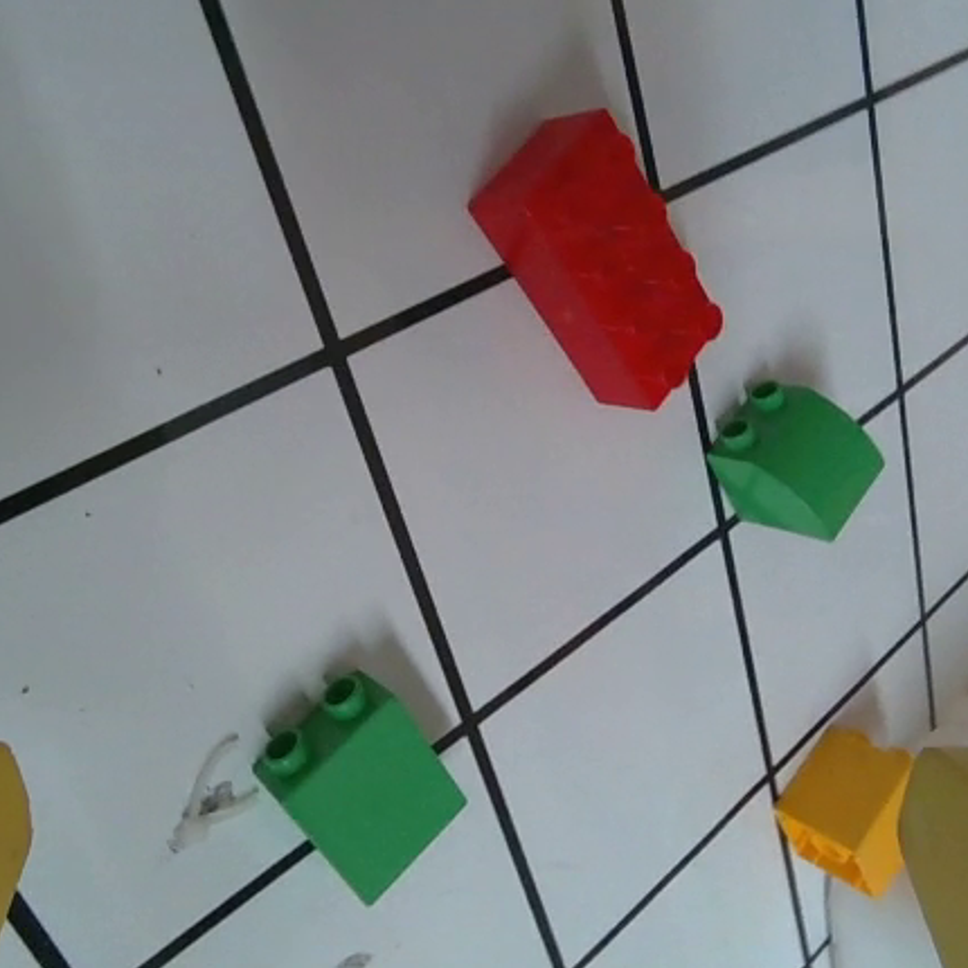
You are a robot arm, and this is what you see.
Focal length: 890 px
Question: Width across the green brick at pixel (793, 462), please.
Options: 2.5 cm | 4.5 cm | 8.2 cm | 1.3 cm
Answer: 4.5 cm

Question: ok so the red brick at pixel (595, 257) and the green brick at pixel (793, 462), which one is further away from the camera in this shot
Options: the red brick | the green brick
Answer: the green brick

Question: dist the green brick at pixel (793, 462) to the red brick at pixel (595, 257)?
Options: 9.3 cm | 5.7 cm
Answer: 9.3 cm

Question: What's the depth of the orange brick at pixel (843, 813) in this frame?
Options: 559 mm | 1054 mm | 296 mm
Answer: 296 mm

